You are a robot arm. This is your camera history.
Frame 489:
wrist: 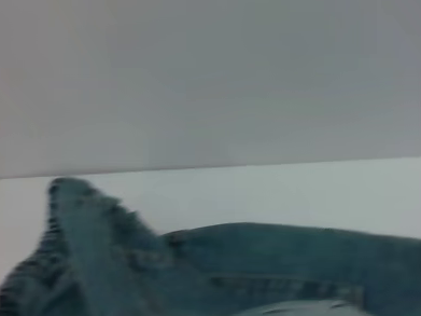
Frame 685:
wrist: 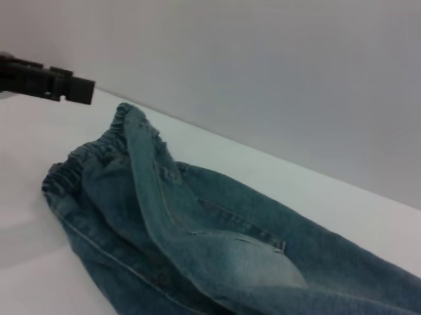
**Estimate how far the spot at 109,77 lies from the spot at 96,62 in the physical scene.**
~3.5 cm.

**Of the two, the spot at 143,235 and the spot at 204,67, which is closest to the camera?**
The spot at 143,235.

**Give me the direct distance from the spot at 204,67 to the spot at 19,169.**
~25.7 cm.

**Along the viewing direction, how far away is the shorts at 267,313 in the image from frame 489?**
~29.1 cm.

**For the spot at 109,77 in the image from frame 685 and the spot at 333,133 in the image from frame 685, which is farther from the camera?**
The spot at 109,77 in the image from frame 685.

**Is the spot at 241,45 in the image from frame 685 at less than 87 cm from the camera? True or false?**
True.

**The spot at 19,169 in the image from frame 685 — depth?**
~47.9 cm.

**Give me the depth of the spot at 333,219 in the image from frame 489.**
~42.3 cm.

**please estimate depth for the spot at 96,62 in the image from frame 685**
~67.7 cm.

